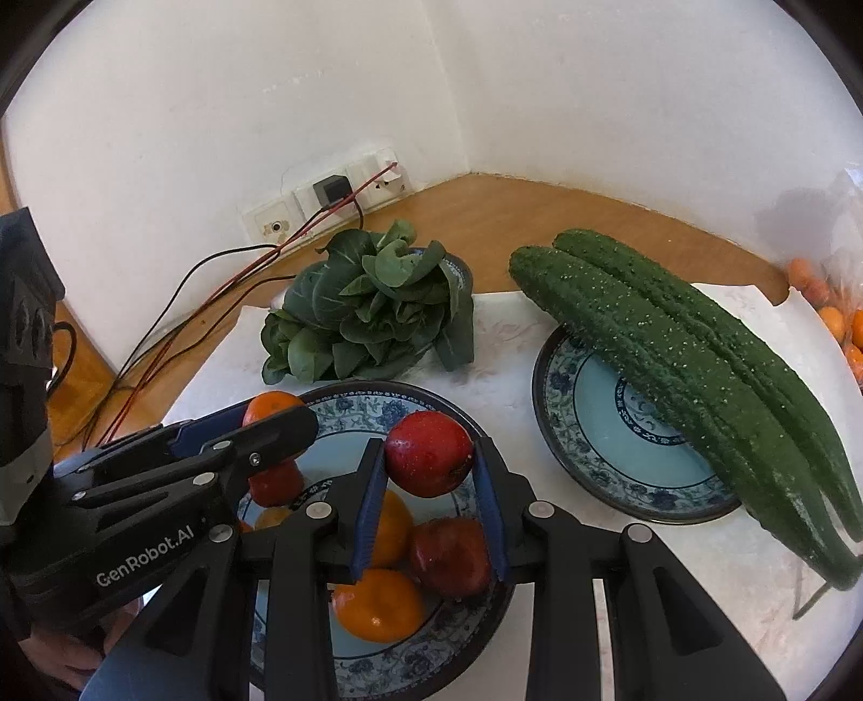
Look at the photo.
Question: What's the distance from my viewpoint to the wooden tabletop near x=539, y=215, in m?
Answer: Around 0.362 meters

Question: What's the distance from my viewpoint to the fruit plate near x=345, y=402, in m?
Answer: Around 0.191 meters

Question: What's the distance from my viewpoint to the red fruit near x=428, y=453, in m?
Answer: Around 0.105 meters

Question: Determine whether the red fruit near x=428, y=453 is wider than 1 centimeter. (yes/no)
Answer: Yes

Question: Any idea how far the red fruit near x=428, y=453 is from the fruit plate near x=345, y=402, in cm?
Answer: Around 9.9 centimeters

